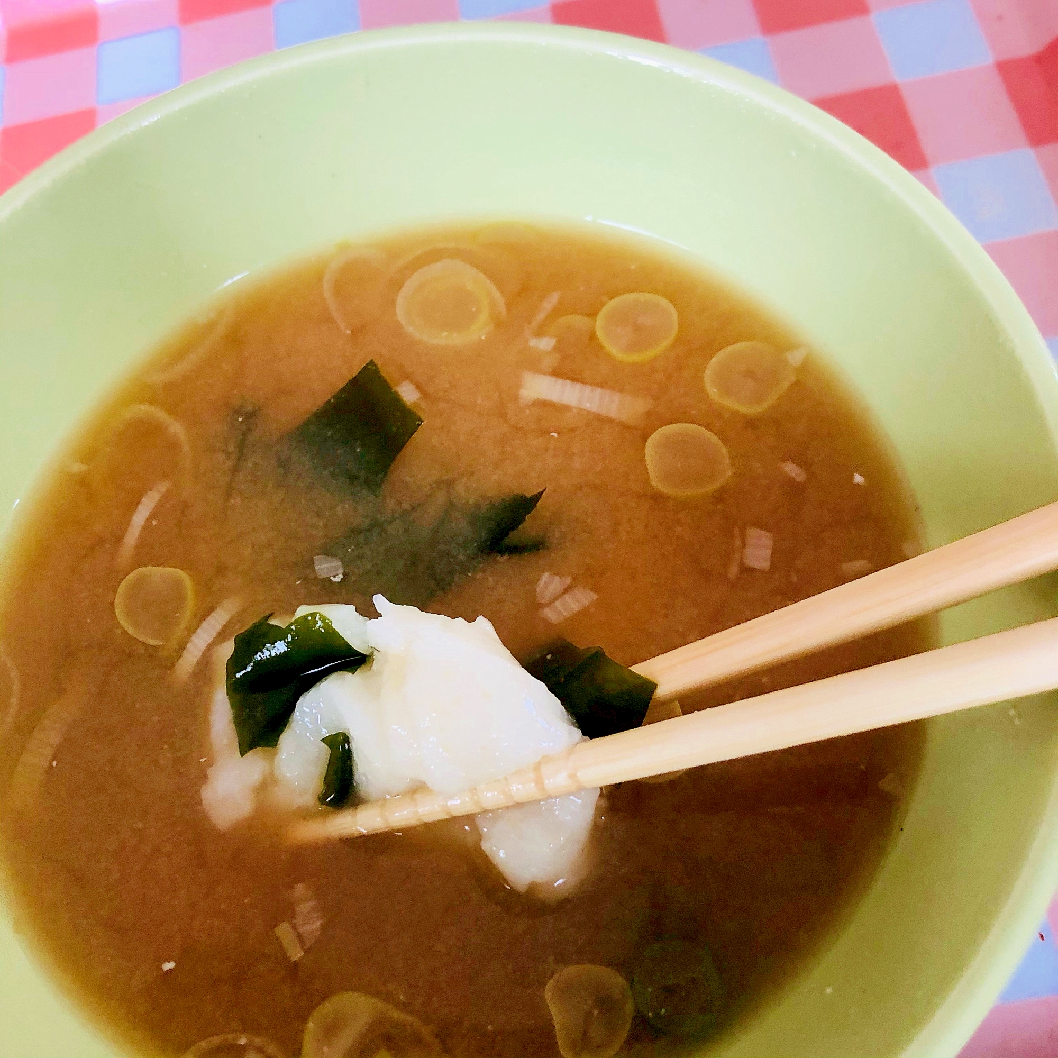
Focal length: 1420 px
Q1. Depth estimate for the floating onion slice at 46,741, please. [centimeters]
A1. 17.1 cm

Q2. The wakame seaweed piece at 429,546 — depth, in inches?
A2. 7.1 in

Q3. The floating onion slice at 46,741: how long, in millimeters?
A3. 19 mm

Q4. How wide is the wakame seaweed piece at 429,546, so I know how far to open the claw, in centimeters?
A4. 1.1 cm

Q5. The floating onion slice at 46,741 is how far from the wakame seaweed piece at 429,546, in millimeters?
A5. 52 mm

